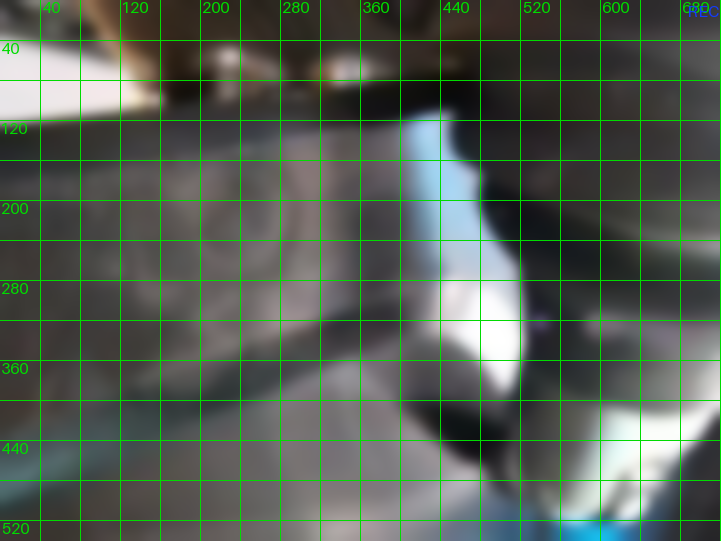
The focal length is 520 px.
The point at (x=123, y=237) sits 76 mm from the camera.
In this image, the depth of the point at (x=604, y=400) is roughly 66 mm.
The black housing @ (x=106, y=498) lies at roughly 77 mm from the camera.
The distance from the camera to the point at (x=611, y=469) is 74 mm.
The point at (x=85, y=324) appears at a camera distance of 75 mm.
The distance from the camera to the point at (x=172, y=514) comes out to 83 mm.
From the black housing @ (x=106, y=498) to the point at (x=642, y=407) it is 78 mm.
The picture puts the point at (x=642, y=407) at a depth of 65 mm.
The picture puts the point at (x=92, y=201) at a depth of 72 mm.
